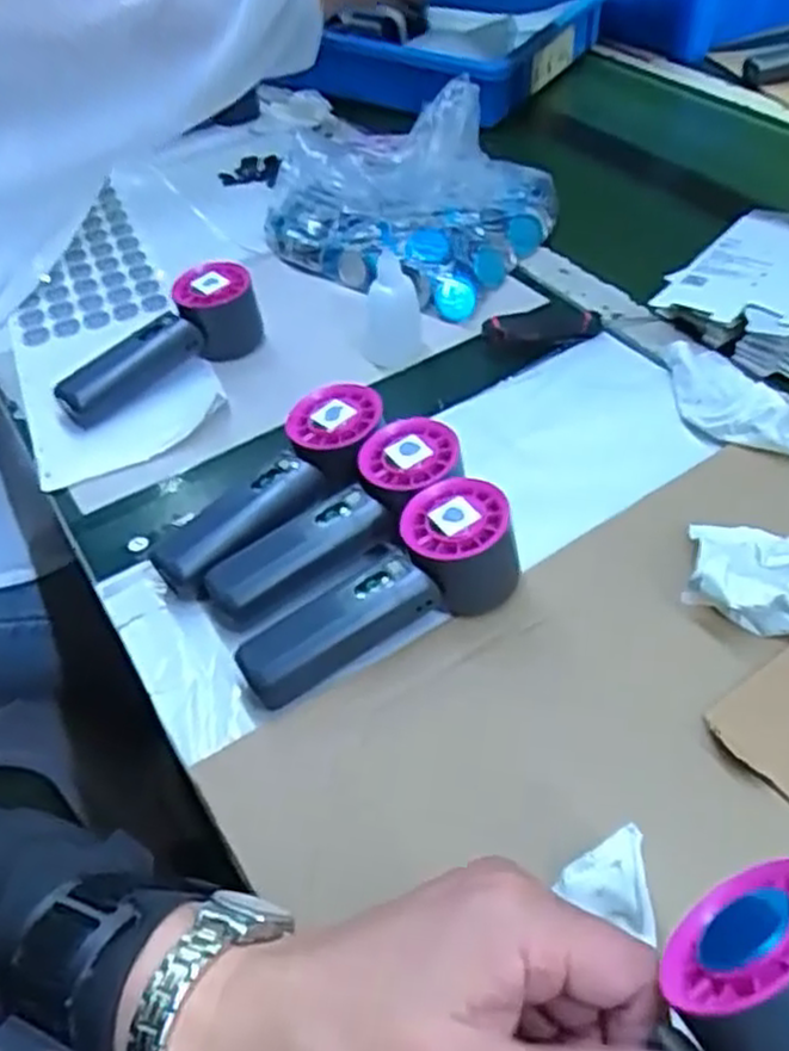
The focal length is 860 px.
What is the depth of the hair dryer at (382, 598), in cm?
44.4
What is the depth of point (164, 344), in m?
0.589
